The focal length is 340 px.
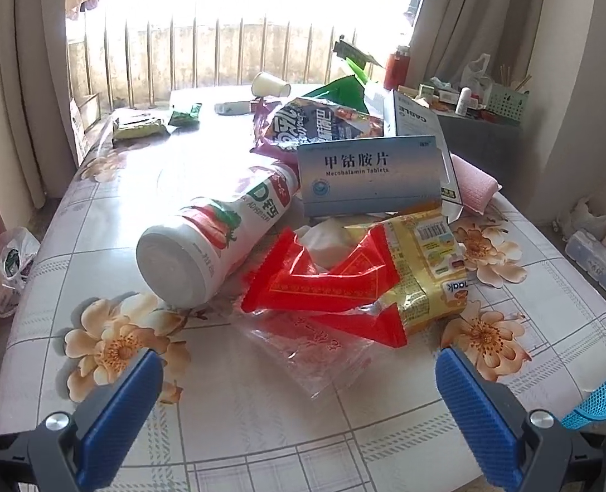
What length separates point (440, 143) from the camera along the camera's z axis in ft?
1.314

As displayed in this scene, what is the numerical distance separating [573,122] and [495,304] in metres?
1.305

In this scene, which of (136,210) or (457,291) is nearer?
(457,291)

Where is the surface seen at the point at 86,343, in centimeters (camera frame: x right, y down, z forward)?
(-15.5, 6.9, 20.3)

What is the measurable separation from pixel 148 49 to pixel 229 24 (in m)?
0.552

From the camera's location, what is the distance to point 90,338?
207mm

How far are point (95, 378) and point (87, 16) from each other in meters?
2.370

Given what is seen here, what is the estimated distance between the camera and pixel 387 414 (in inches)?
7.60

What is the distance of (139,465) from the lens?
0.484ft

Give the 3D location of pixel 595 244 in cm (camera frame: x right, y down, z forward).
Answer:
(130.1, -2.0, 111.0)

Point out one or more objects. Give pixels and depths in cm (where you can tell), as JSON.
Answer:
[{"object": "clear plastic bag", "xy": [316, 354]}, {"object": "flowered table", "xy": [277, 437], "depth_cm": 17.6}, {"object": "blue tablet box", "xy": [372, 175], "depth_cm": 30.5}, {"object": "yellow snack bag", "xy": [427, 264], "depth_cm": 26.4}, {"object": "purple snack bag", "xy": [316, 122], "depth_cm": 39.5}]

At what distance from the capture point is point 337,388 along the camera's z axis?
20.7 cm

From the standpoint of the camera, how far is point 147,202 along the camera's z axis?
1.136 feet

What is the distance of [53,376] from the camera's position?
176mm

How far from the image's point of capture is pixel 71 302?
22.8 centimetres

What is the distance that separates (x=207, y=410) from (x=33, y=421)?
122 millimetres

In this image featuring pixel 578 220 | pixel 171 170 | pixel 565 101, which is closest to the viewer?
pixel 171 170

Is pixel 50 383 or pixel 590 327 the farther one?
pixel 590 327
